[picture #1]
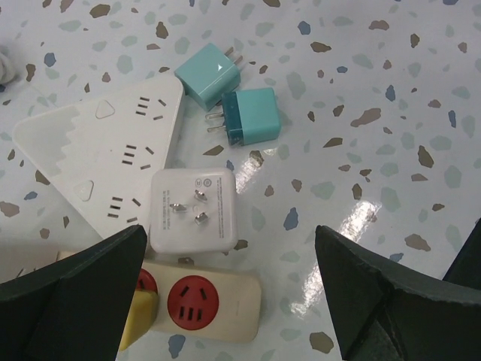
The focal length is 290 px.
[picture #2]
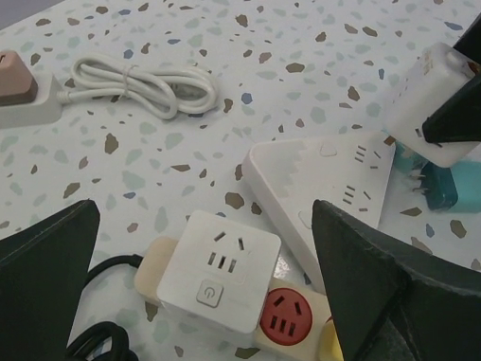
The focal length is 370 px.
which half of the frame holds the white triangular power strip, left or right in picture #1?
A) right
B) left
B
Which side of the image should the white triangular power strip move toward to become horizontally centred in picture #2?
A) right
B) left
B
